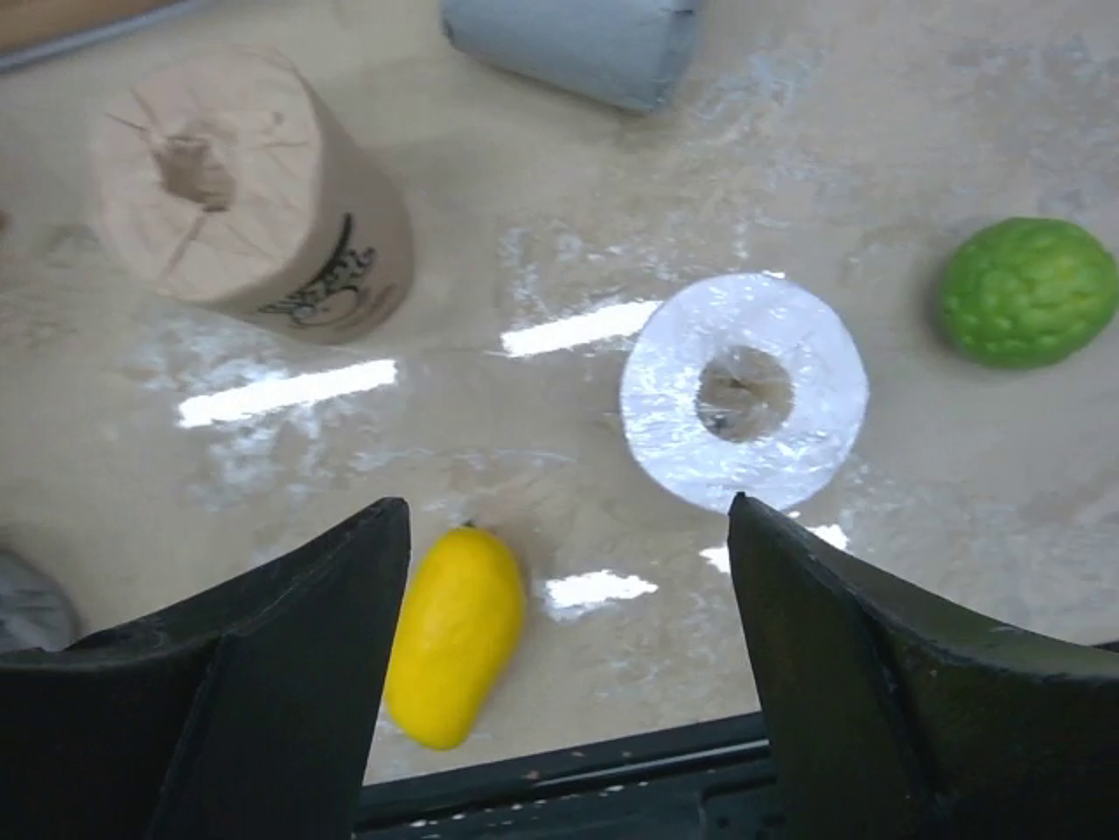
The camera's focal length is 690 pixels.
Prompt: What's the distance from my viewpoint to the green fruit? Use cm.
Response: It's 31.0 cm away.

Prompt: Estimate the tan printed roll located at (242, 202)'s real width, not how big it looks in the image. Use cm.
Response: I'd put it at 10.2 cm.

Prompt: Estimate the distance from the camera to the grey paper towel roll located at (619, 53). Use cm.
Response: I'd say 30.9 cm.

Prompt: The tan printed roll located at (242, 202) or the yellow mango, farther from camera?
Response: The yellow mango.

